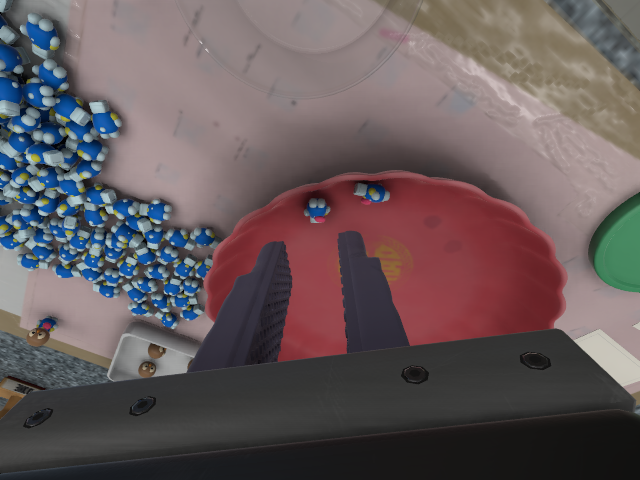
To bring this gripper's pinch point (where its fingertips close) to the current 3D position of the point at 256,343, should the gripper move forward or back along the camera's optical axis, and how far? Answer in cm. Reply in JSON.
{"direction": "back", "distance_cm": 7.8}

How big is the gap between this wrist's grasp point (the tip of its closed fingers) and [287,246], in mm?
87

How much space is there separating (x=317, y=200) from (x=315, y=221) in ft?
0.05

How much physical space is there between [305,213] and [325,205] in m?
0.01

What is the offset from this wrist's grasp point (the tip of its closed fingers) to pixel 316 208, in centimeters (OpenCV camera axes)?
(0.1, -2.9, 4.4)

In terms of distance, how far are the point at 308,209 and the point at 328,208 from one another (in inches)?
0.50

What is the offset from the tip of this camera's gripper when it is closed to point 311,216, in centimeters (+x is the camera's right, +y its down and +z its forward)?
(-0.3, -2.4, 5.1)

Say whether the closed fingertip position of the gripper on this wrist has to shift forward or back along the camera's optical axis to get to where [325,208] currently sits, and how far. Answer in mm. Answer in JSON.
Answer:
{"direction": "forward", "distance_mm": 46}

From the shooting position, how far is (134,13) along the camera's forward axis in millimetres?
183

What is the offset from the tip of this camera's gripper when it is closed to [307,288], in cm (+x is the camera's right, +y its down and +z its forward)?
(-0.7, 3.0, 11.2)

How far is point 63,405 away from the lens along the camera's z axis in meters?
0.07

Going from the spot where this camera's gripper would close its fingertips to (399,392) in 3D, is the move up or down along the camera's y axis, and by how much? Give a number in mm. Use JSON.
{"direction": "down", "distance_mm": 16}

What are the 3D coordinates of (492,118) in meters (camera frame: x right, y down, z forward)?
(0.095, -0.067, 0.203)

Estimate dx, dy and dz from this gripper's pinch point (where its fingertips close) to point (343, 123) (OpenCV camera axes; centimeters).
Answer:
(1.6, -7.6, 2.6)

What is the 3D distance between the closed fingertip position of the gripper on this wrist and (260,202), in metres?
0.08

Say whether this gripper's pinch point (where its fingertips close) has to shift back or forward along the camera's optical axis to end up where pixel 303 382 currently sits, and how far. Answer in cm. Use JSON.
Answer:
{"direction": "back", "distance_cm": 11.7}

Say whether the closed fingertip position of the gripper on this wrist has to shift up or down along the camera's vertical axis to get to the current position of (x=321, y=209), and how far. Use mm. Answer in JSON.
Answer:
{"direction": "up", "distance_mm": 28}

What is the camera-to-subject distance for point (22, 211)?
0.829 feet

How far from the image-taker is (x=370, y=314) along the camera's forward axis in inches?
4.14

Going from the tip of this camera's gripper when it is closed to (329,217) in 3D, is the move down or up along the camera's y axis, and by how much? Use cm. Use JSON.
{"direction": "up", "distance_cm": 2.5}
